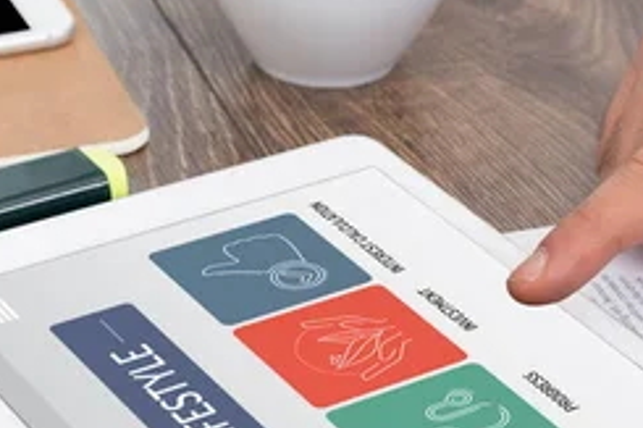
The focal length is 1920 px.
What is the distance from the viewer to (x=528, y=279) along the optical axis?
2.43 feet

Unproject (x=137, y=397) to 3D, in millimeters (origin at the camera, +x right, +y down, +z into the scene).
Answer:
(-66, 66, 687)

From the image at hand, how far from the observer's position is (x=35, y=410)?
68cm

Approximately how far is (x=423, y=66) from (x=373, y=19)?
0.22 feet

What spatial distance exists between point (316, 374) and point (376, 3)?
266mm

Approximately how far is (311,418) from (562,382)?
97mm

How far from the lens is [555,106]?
0.95 meters

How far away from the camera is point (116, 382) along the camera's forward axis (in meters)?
0.69

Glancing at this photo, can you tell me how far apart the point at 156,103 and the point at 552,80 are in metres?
0.20

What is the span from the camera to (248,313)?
28.9 inches

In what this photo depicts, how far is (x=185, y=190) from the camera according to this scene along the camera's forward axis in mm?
815

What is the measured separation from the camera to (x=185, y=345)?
714 millimetres

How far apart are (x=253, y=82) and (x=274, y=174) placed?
0.13m

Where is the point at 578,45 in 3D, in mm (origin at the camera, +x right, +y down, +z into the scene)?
(135, -88, 1006)

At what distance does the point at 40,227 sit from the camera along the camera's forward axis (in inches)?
30.8

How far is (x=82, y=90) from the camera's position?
3.03ft

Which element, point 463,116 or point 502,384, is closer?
point 502,384

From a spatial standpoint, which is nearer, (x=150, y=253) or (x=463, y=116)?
(x=150, y=253)

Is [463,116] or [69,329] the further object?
[463,116]

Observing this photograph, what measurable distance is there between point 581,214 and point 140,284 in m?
0.18

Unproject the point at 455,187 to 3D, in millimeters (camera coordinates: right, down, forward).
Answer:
(61, -12, 875)
